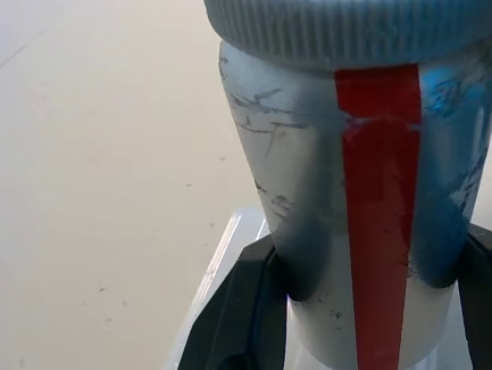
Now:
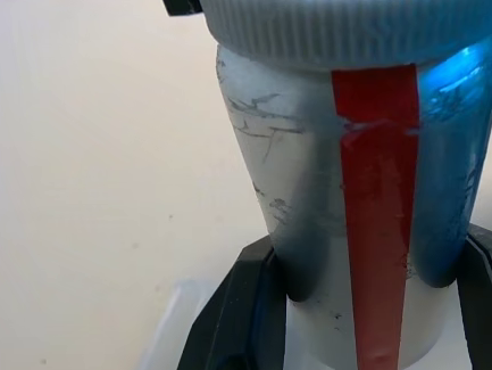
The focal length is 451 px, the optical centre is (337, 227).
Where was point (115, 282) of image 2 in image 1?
[175, 229]
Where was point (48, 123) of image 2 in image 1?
[104, 78]
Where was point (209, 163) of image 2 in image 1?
hidden
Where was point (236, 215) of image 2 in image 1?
hidden
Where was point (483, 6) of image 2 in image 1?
on the gripper
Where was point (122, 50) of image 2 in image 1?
[172, 9]
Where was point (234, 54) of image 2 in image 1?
on the gripper
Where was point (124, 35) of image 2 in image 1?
out of view
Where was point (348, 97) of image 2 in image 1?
on the gripper
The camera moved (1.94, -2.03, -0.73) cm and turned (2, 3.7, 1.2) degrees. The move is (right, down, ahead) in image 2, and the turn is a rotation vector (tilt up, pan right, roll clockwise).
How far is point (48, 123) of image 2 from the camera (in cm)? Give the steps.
Same point in image 1: (104, 78)
Lens distortion: small
Without the rotation = (104, 78) rotated by (-2, -3.7, -1.2) degrees = (66, 95)
Disparity in y = 95 − 123 = -28 px
Pixels from centre = 95 − 227 = -132 px
Depth = (focal length × move down − pixels from centre × move ahead) / disparity = (451 × (-2.03) − (-132) × (-0.73)) / (-28) = (-915.53 − 96.36) / (-28) = -1011.89 / (-28) = 36.1 cm
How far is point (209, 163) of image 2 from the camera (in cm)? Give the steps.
Same point in image 1: hidden, so can't triangulate
Estimated depth ≈ 33.1 cm
